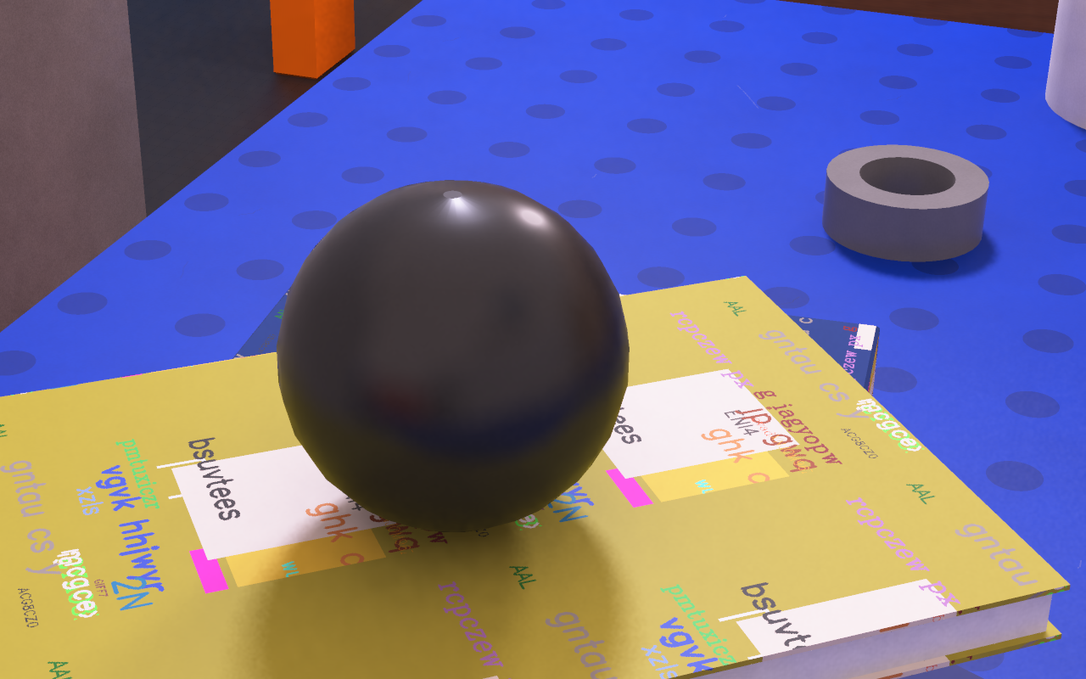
> Tell me the distance from the viewpoint to the surface at <231, 462>. No need to be exact. Spell it out.
Three hundred thirty-eight millimetres
> Tell me the distance from the viewpoint to the surface at <220, 351>. No need to be exact. Spell it out.
Five hundred seventy-seven millimetres
> Tell me the distance from the viewpoint to the ball @ <453, 356>. No need to be exact. Spell it out.
Two hundred eighty-six millimetres
> Tell me the distance from the viewpoint to the surface at <81, 176>. No need to be exact. Spell it out.
Nine hundred eighty-seven millimetres
> Tell me the distance from the viewpoint to the surface at <411, 489>. No need to be exact. Spell it out.
Two hundred ninety-five millimetres
> Tell me the distance from the viewpoint to the surface at <249, 406>. No need to be exact. Spell it out.
Three hundred fifty-five millimetres
> From where this photo was taken, how far away is the surface at <216, 618>? No need to be exact. Spell it out.
Two hundred ninety-eight millimetres
